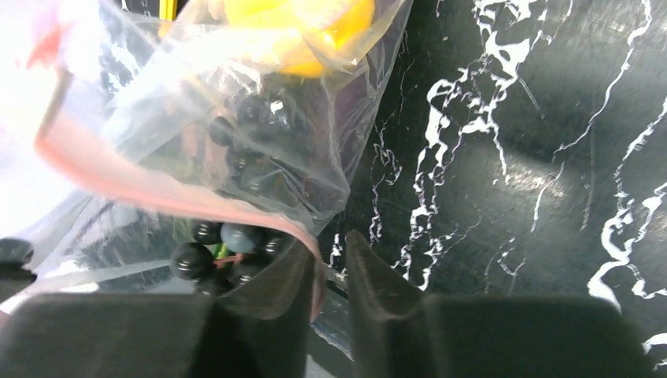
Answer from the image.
Input: Work out how far the point at [559, 94] is from the camera's viewpoint.
Output: Its depth is about 215 millimeters.
Input: So how far is the point at [652, 45] from the point at [432, 206]?
Output: About 165 millimeters apart.
Input: Kindly provide the distance between the point at [403, 256] and the point at [651, 294].
Output: My estimate is 172 millimeters.
Input: the point at [651, 294] vs the point at [408, 228], which is further away
Output: The farther one is the point at [408, 228].
